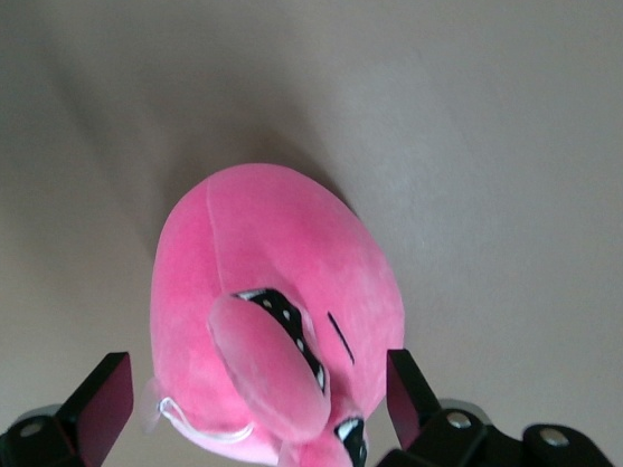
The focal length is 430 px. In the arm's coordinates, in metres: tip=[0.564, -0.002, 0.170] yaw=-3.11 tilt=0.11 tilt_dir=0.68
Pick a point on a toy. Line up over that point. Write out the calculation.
Toy: pixel (274, 311)
Going straight down, the gripper lands at: (259, 358)
Offset right in the picture ≈ 0.005 m
Offset up in the picture ≈ 0.014 m
Picture right, in the arm's axes = (cos(yaw), sin(yaw)) = (cos(-3.11), sin(-3.11)) = (-1.000, -0.032)
Picture up, in the arm's axes = (-sin(yaw), cos(yaw)) = (0.032, -1.000)
Move = offset right × picture right + offset up × picture up = 0.005 × (-1.000, -0.032) + 0.014 × (0.032, -1.000) = (-0.005, -0.014) m
Goal = tip + move = (0.564, -0.002) + (-0.005, -0.014) = (0.559, -0.016) m
Distance to move = √((-0.005)² + (-0.014)²) = 0.015 m
Already lined up (within 0.02 m)? 0.015 < 0.02, so yes
